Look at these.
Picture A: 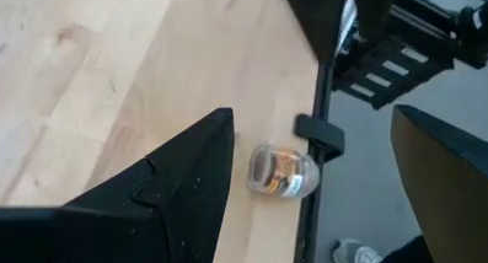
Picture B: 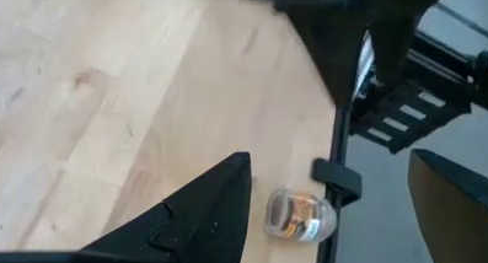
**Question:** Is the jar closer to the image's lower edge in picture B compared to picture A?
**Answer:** Yes.

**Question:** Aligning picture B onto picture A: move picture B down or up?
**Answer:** Up.

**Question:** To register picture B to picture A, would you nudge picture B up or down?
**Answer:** Up.

